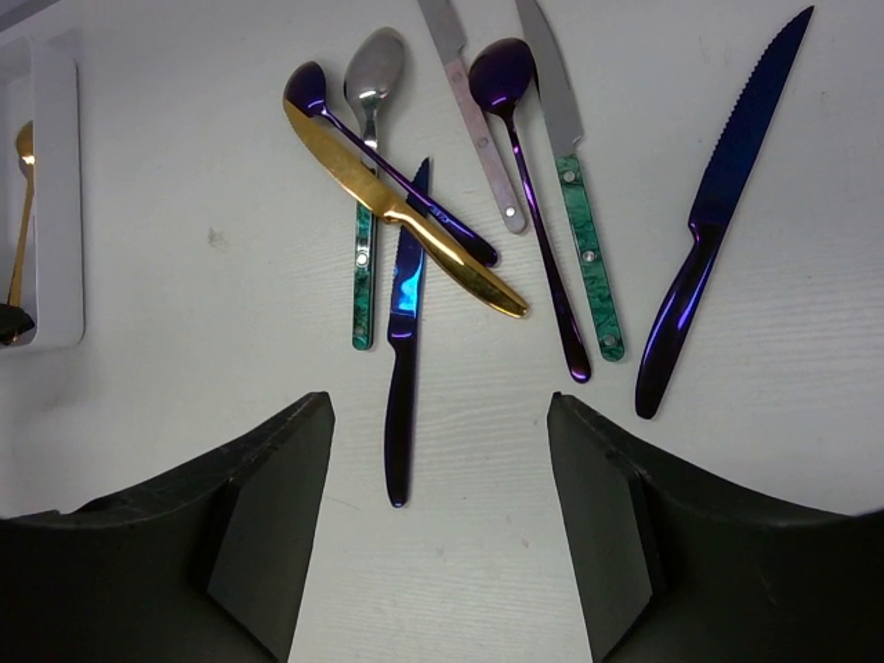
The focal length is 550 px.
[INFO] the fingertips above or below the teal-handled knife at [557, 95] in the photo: Below.
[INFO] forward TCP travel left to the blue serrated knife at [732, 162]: 6 inches.
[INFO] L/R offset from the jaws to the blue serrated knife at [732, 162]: 6 inches to the right.
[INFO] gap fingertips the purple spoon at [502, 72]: 9 inches.
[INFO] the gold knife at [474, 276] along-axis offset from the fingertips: 6 inches.
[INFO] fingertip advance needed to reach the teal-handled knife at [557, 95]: 9 inches.
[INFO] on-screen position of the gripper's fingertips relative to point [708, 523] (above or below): Above.
